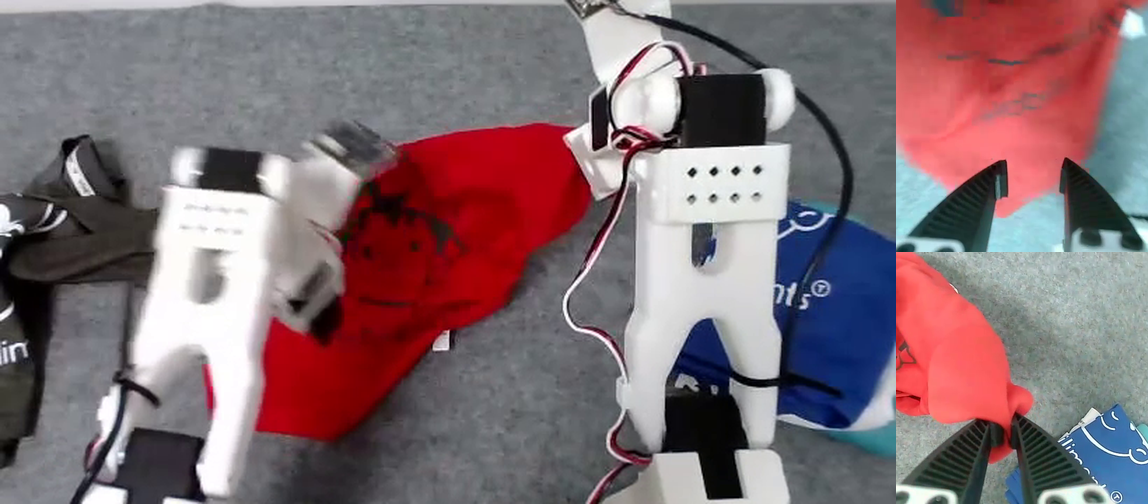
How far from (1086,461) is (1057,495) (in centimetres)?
21.6

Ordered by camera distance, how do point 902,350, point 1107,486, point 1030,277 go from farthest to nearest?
point 1030,277 → point 1107,486 → point 902,350

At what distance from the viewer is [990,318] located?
0.291 m

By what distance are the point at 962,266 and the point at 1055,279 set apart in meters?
0.117

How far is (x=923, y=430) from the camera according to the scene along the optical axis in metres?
0.275

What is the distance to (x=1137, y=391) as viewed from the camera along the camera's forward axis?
1.089 feet

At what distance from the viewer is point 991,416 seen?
0.417 feet

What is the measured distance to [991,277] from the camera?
290 mm

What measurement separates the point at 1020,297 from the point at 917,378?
15.6 centimetres

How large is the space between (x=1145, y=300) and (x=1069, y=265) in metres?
0.120

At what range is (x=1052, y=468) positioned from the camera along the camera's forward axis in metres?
0.090

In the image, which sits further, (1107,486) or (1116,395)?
(1116,395)

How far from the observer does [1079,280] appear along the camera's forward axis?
0.314m

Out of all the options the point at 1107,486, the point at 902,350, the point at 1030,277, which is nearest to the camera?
the point at 902,350

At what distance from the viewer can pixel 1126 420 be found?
0.906 feet

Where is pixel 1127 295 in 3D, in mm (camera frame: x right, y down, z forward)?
(145, -114, 329)

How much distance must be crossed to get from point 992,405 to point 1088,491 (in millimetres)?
68

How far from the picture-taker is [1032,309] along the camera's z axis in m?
0.301

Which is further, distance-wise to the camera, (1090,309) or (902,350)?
(1090,309)

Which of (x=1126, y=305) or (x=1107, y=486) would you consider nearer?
(x=1107, y=486)

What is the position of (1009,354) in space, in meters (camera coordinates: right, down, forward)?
(-0.015, -0.029, 0.296)

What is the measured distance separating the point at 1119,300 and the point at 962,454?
311mm

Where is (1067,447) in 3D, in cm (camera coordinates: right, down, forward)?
(5.3, 8.1, 27.6)
